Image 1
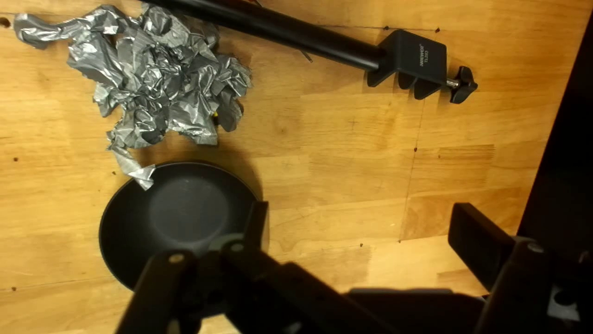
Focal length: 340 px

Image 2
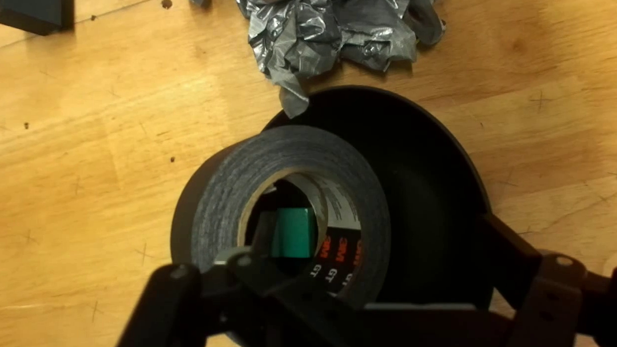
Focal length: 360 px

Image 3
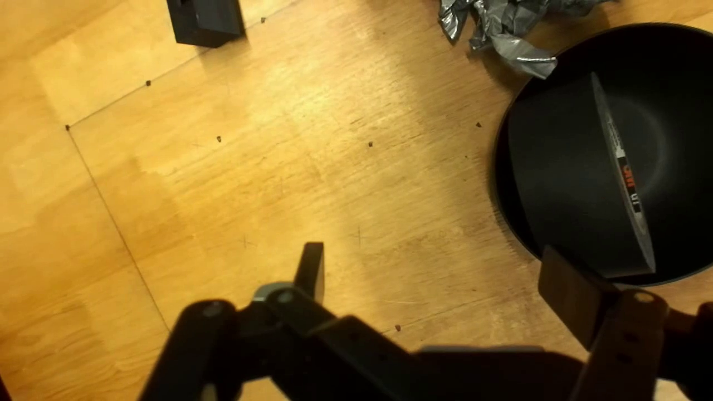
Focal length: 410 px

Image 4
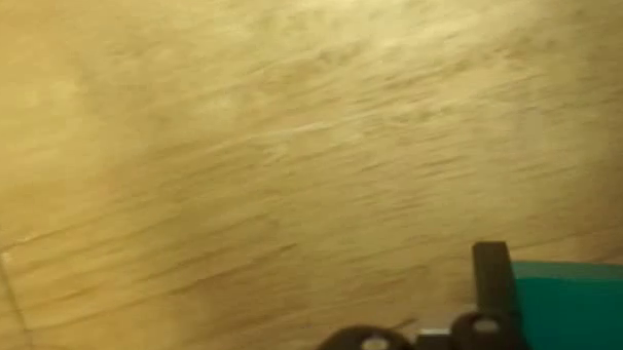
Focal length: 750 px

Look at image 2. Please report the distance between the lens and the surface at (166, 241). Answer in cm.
30.9

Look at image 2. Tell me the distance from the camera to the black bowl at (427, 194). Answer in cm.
27.3

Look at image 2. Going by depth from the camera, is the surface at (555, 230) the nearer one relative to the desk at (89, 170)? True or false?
True.

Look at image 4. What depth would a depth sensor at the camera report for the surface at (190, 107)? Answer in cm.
24.1

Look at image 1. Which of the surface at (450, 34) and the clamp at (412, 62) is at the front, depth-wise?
clamp at (412, 62)

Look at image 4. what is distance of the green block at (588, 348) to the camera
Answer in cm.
15.1

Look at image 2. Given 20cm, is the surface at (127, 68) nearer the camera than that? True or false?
False.

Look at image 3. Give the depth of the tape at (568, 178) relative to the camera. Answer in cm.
21.8

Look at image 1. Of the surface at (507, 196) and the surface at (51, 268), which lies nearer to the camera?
surface at (51, 268)

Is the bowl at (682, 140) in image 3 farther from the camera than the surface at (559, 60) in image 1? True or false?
False.

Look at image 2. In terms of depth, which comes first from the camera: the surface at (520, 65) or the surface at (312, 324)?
surface at (312, 324)

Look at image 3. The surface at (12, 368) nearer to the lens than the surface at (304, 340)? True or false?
False.

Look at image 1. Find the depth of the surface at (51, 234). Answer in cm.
39.6

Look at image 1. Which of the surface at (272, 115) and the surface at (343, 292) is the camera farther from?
surface at (343, 292)

